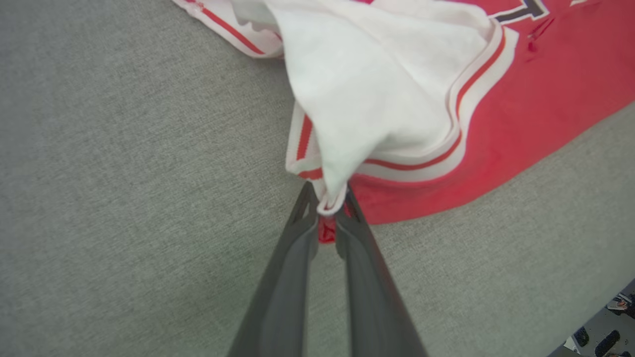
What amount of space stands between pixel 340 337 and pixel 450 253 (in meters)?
0.075

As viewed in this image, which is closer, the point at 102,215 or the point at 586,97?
the point at 102,215

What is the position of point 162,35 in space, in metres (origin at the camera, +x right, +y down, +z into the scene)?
(-0.083, -0.072, 0.127)

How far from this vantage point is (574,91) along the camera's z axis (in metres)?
0.144

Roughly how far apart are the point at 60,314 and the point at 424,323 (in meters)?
0.189

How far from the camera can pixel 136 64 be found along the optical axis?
0.407ft

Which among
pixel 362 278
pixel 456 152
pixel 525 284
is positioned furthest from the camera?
pixel 525 284

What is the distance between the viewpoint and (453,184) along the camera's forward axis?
0.438 ft

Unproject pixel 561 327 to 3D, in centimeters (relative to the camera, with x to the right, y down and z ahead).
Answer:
(16.0, 10.4, 14.7)

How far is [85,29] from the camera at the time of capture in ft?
0.409

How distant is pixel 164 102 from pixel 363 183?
0.361 ft

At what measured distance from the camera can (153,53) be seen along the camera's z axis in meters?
0.125

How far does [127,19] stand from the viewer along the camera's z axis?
0.127 m

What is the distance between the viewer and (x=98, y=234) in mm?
115

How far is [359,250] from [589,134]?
0.187m

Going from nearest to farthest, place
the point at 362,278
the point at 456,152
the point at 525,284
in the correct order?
the point at 362,278, the point at 456,152, the point at 525,284

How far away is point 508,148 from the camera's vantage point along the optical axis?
0.455ft

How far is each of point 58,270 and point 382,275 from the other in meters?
0.156

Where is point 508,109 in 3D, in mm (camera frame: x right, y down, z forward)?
(111, -35, 138)

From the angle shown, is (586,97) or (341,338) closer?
(341,338)

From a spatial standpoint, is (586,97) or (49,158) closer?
(49,158)

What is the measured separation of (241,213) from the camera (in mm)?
122

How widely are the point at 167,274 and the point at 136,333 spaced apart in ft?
0.110
